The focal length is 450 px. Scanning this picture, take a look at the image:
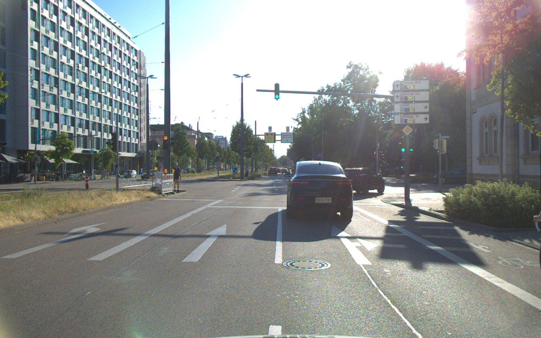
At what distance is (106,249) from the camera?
8.46 metres

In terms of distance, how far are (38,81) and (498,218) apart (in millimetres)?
72940

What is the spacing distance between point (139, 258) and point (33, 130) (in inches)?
2784

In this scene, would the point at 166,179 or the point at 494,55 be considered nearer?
the point at 494,55

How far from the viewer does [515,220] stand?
11655 millimetres

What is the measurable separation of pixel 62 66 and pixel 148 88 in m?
29.7

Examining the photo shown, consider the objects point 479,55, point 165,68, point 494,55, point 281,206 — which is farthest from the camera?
point 165,68

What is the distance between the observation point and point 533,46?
1176 centimetres

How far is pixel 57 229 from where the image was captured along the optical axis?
10.9 metres

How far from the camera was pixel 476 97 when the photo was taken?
24.9 metres

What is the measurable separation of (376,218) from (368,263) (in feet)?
22.2

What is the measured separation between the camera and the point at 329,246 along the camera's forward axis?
8947 millimetres

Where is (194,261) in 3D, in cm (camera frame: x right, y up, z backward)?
(-134, -151, -758)

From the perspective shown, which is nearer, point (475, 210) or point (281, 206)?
point (475, 210)

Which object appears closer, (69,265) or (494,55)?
(69,265)

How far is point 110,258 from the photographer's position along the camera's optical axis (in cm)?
764

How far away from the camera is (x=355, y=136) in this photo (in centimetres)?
6272

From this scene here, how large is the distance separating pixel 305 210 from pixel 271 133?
63895 mm

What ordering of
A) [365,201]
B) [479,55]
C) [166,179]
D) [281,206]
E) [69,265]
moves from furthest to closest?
[166,179] → [365,201] → [281,206] → [479,55] → [69,265]

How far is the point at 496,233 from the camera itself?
1101cm

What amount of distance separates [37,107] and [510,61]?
234 ft

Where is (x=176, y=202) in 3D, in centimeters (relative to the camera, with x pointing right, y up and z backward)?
(-424, -151, -1969)

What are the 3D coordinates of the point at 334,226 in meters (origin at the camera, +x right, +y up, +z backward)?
(1.55, -1.51, -11.95)
